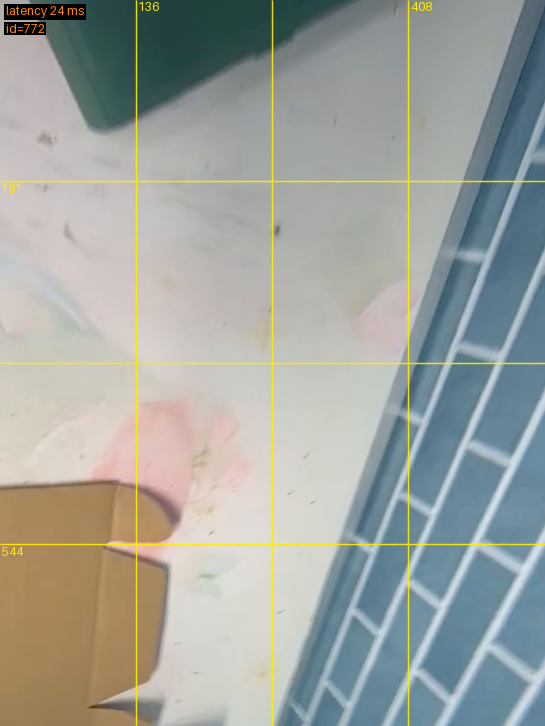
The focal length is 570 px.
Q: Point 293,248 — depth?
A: Approx. 15.5 inches
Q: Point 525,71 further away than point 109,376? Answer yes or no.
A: Yes
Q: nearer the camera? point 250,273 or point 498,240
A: Point 250,273
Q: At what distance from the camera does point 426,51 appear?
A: Approx. 15.9 inches
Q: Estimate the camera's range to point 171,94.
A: Approx. 12.1 inches
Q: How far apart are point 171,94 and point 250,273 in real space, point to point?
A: Approx. 4.2 inches
